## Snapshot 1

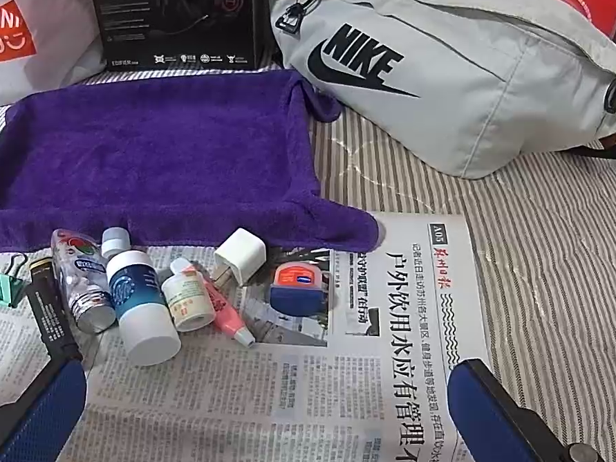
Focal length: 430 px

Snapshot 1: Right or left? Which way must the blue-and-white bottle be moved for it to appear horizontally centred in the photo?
right
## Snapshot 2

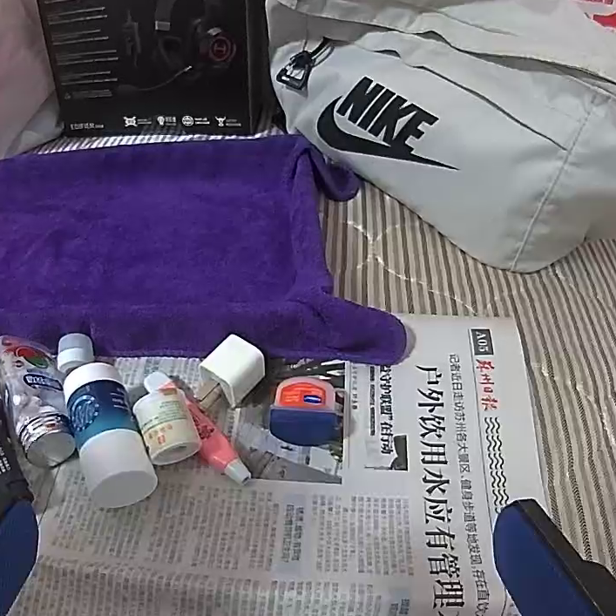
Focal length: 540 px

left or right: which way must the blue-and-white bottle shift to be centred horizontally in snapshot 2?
right
